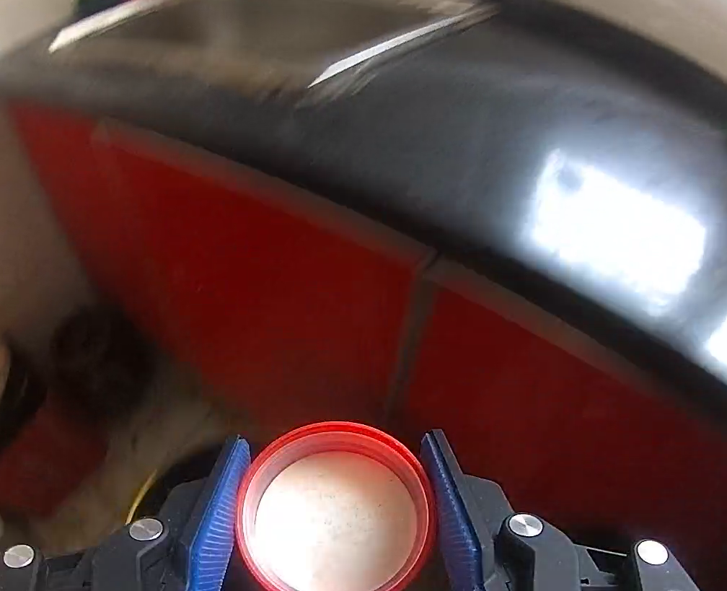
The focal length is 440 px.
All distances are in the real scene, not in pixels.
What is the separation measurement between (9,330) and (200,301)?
60.0 centimetres

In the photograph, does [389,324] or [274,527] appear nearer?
[274,527]

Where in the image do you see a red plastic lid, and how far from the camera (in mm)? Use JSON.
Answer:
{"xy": [336, 518], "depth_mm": 86}

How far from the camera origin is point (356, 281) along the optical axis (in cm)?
31.5

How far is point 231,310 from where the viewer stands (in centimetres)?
48.7

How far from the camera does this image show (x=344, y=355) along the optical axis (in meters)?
0.40

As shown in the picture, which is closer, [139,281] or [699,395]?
[699,395]

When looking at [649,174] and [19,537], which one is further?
[19,537]

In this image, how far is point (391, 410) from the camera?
422mm

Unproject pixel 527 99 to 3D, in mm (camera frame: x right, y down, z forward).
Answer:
(112, -134, 267)

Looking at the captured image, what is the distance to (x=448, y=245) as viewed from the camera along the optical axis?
0.638 feet

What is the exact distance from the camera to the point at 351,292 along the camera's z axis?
0.33 meters

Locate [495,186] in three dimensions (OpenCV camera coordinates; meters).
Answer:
(0.060, -0.050, 0.192)

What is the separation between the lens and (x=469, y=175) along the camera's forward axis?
19.5cm

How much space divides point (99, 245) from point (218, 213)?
16.72 inches

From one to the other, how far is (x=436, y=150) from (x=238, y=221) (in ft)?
0.66

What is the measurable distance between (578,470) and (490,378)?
11.5cm

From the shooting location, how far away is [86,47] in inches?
14.61
